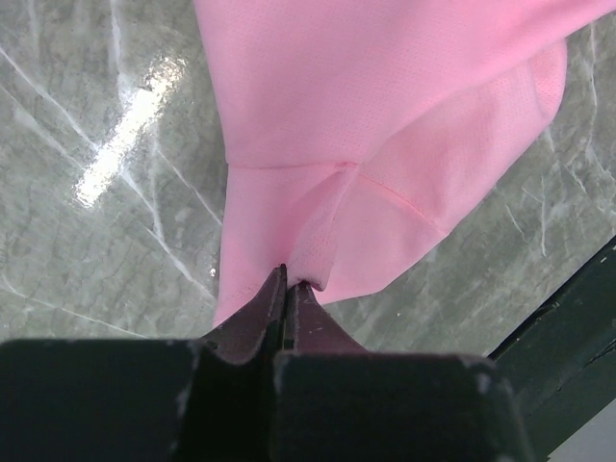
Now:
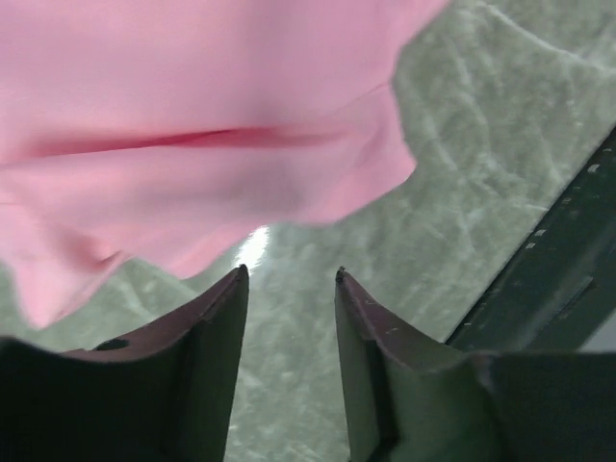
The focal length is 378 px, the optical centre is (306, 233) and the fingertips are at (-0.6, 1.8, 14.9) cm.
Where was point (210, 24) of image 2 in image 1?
out of view
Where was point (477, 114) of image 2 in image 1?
[592, 91]
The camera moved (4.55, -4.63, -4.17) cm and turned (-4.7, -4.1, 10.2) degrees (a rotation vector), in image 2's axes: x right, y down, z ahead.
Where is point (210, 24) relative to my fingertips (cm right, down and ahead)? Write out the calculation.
Same point in image 1: out of view, so can't triangulate
Estimated depth ~ 16.3 cm
Right of the camera = (x - centre x) * depth / focal length = (210 - 306) * 16.3 / 378 = -4.1 cm
Down from the camera = (y - centre y) * depth / focal length = (24 - 233) * 16.3 / 378 = -9.0 cm
Offset = (right, down, depth) - fingertips = (-4.1, -9.0, 16.3) - (-0.6, 1.8, 14.9) = (-3.5, -10.8, 1.4) cm
Between the fingers? no
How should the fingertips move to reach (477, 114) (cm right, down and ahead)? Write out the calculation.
Same point in image 1: (592, 91)
Lens distortion: small
Corrected for the turn = (592, 91) rotated by (4.7, 4.1, -10.2) degrees = (614, -12)
Disparity in x = 614 - 477 = 137 px
Pixels from centre = 614 - 306 = 308 px
Depth = (focal length * move right - pixels from centre * move ahead) / disparity = (378 * 4.55 - 308 * (-4.17)) / 137 = (1719.9 - (-1284.36)) / 137 = 3004.26 / 137 = 21.9 cm
Right of the camera = (x - centre x) * depth / focal length = (477 - 306) * 21.9 / 378 = 9.9 cm
Down from the camera = (y - centre y) * depth / focal length = (114 - 233) * 21.9 / 378 = -6.9 cm
Offset = (right, down, depth) - fingertips = (9.9, -6.9, 21.9) - (-0.6, 1.8, 14.9) = (10.5, -8.7, 7.0) cm
Between the fingers? no
